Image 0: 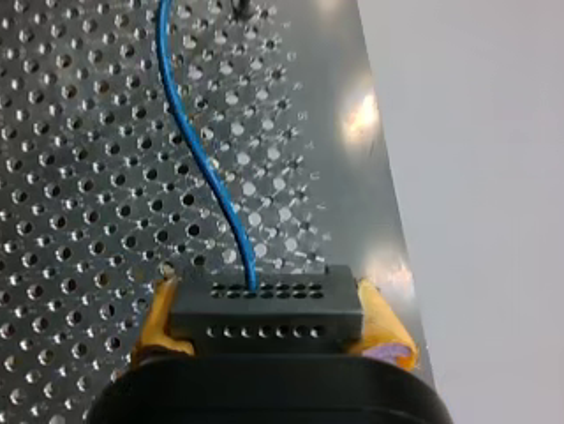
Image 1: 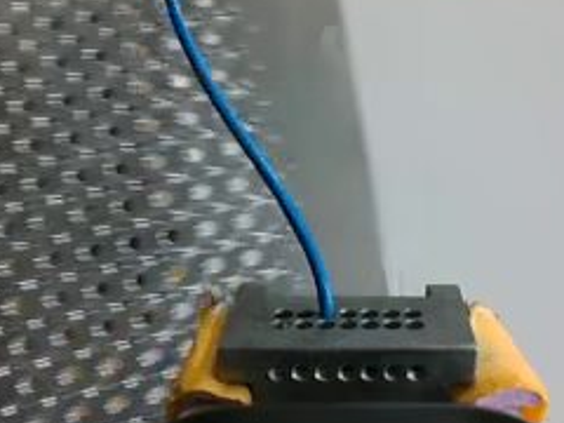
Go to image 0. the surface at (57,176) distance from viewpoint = 32.4 cm
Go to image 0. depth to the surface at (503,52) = 36.7 cm
